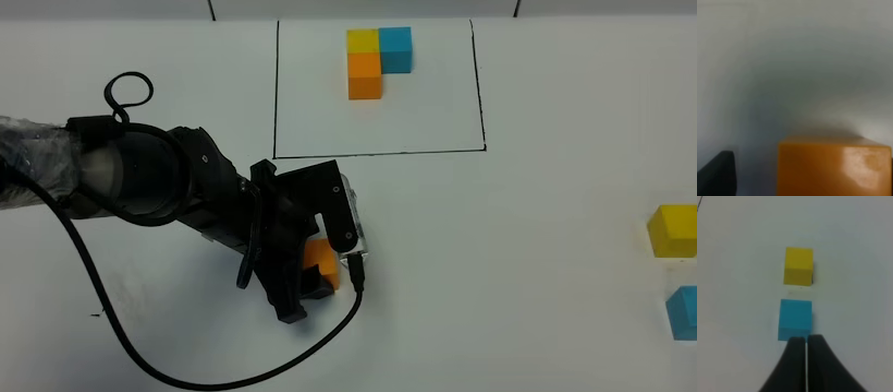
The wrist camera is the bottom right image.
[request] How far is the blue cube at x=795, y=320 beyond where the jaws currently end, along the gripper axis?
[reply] approx. 20.8 cm
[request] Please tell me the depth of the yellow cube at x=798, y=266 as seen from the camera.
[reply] approx. 40.3 cm
